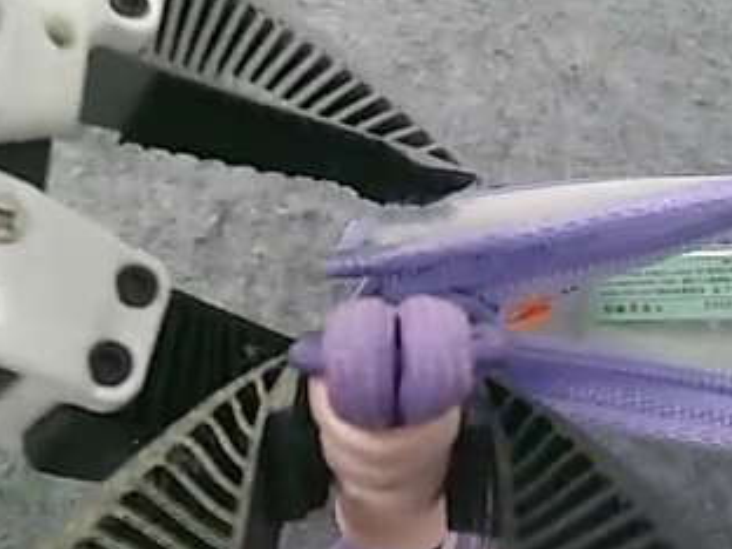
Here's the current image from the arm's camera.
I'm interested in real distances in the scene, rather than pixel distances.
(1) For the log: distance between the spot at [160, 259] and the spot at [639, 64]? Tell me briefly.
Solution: approx 19.3 cm
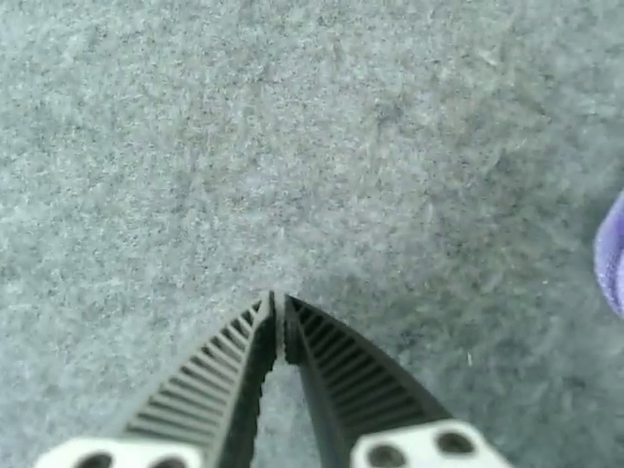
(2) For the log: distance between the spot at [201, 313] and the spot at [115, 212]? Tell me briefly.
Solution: approx 5.2 cm
